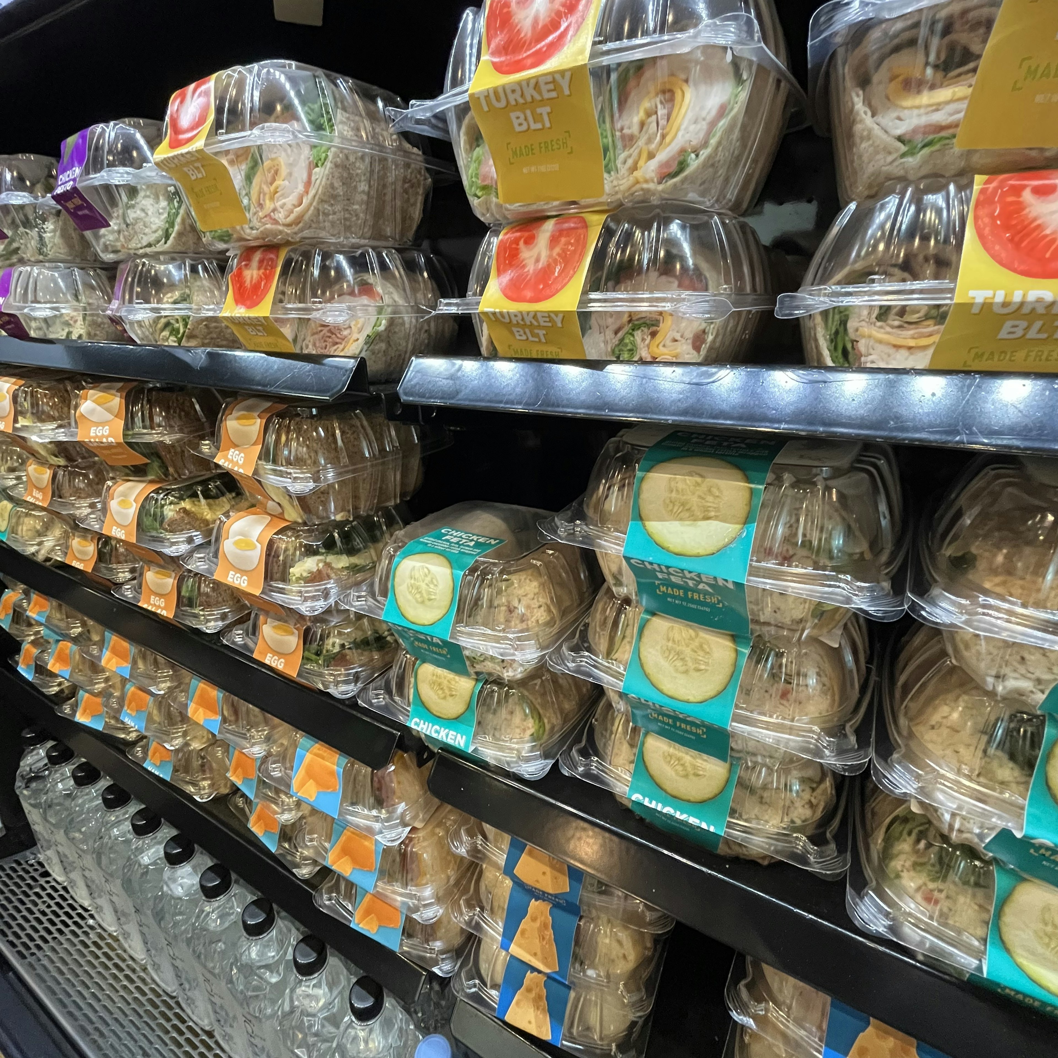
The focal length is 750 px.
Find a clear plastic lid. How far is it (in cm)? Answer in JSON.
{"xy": [795, 518], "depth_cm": 36.0}
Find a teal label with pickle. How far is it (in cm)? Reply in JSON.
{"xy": [698, 525], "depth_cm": 36.4}
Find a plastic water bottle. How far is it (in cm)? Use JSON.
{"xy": [180, 920], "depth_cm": 80.1}
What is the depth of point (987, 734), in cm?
33.5
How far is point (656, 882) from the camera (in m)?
0.42
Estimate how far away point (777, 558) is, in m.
0.36
